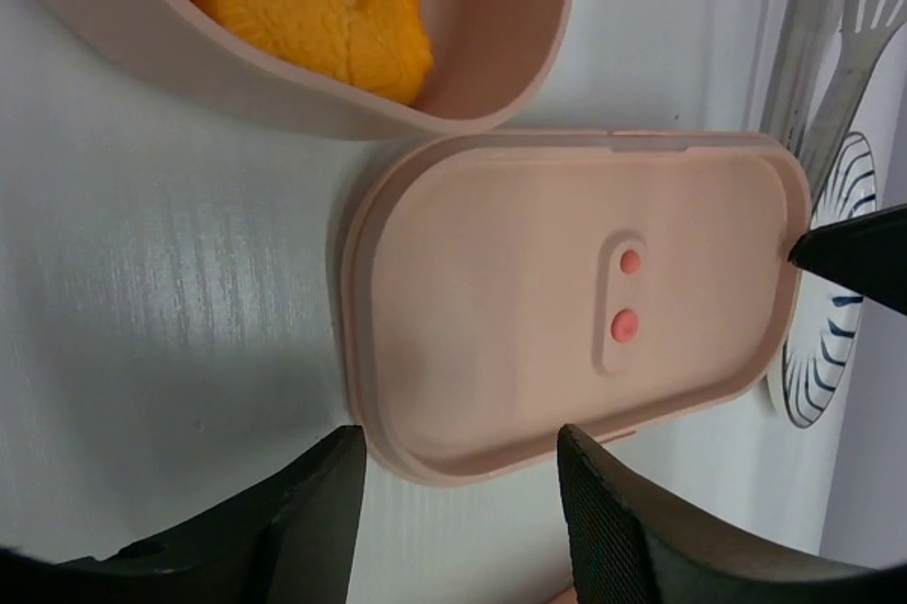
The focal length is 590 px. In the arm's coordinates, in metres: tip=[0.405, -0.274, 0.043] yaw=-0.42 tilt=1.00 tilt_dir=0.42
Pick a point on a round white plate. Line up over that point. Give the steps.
Round white plate: at (806, 371)
Spot straight below the gripper: (406, 425)
Gap right in the image ≈ 0.388 m
Gap up in the image ≈ -0.044 m (as if seen from straight overhead; perspective puts the point's pixel above the landing spot)
Image right, in the arm's axes = (cos(yaw), sin(yaw)) = (cos(-0.42), sin(-0.42)) = (0.913, -0.408)
Image up, in the arm's axes = (-sin(yaw), cos(yaw)) = (0.408, 0.913)
Move = gap right × image right + gap up × image up = 0.388 × (0.913, -0.408) + (-0.044) × (0.408, 0.913) = (0.336, -0.198) m
New position = tip + move = (0.405, -0.274) + (0.336, -0.198) = (0.741, -0.472) m
Distance to move = √(0.336² + (-0.198)²) = 0.390 m
Lined up to begin with (within 0.02 m)? 0.390 ≥ 0.02, so no
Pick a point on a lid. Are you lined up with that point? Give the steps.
Lid: at (541, 280)
Spot straight below the gripper: (406, 425)
Gap right in the image ≈ 0.044 m
Gap up in the image ≈ 0.037 m
Image right, in the arm's axes = (cos(yaw), sin(yaw)) = (cos(-0.42), sin(-0.42)) = (0.913, -0.408)
Image up, in the arm's axes = (-sin(yaw), cos(yaw)) = (0.408, 0.913)
Move = gap right × image right + gap up × image up = 0.044 × (0.913, -0.408) + 0.037 × (0.408, 0.913) = (0.055, 0.016) m
New position = tip + move = (0.405, -0.274) + (0.055, 0.016) = (0.460, -0.258) m
Distance to move = √(0.055² + 0.016²) = 0.057 m
Lined up (within 0.02 m)? 0.057 ≥ 0.02, so no
